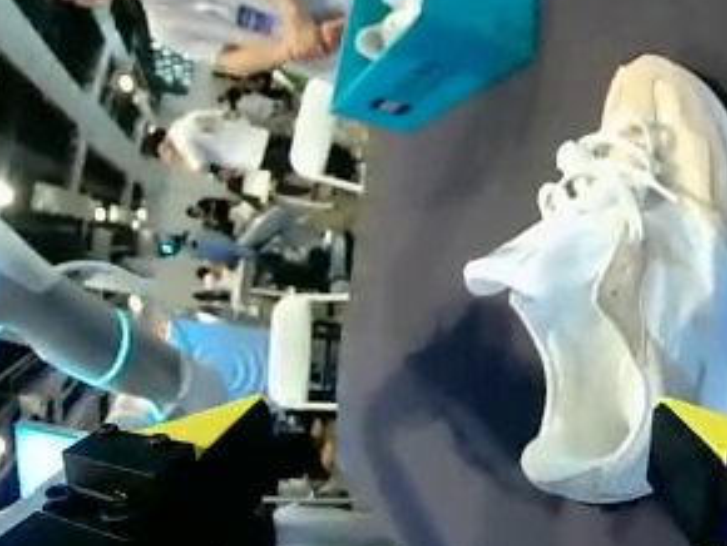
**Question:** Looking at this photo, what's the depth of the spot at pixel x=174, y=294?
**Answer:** ~5.75 m

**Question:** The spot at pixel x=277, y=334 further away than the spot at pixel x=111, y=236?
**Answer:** No

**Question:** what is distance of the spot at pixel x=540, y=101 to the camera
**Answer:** ~0.49 m

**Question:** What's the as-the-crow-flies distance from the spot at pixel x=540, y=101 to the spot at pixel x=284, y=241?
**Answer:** ~3.58 m

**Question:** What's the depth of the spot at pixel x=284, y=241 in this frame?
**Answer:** ~3.99 m

